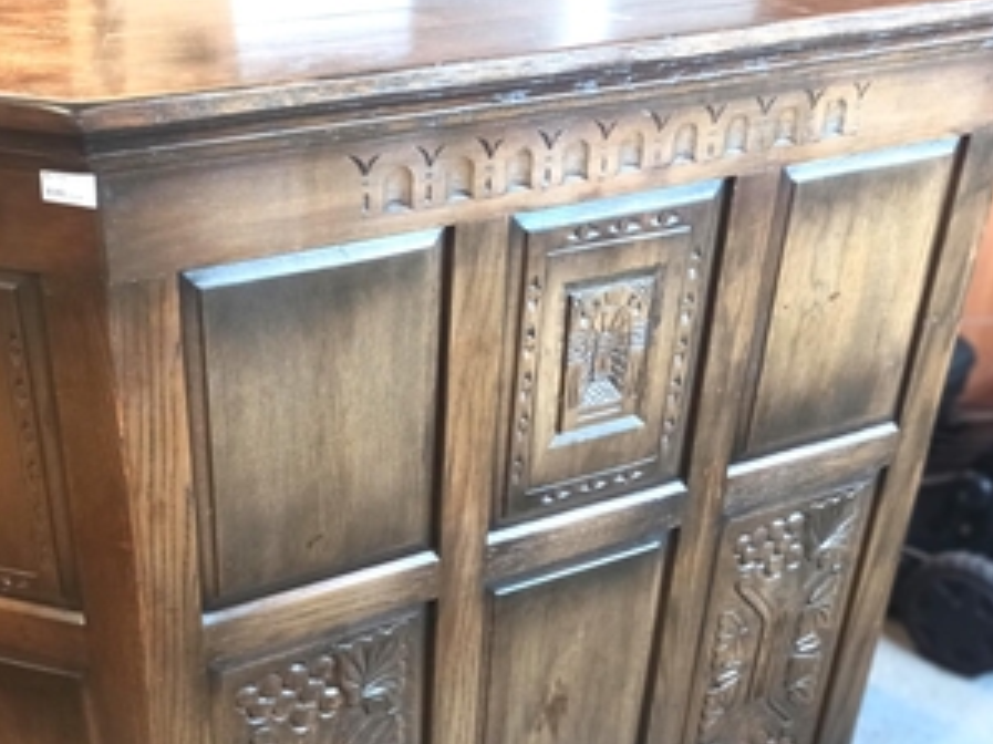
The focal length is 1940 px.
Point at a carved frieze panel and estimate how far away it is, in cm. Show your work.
Location: (599, 147)
Edge pixels: (360, 187), (858, 107)
Span in the image = √((858 - 360)² + (187 - 107)²) = 504 px
Actual span ≈ 48.3 cm
Distance from the camera = focal length · actual span / span in the image = 1940 · 48.3 / 504 = 185.9 cm
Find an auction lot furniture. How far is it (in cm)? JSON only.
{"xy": [300, 443], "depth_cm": 187.1}
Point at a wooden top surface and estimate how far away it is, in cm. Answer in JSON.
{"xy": [323, 31], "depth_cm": 182.0}
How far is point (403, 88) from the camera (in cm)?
170.6
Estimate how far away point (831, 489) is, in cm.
227.2
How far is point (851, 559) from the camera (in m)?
2.362
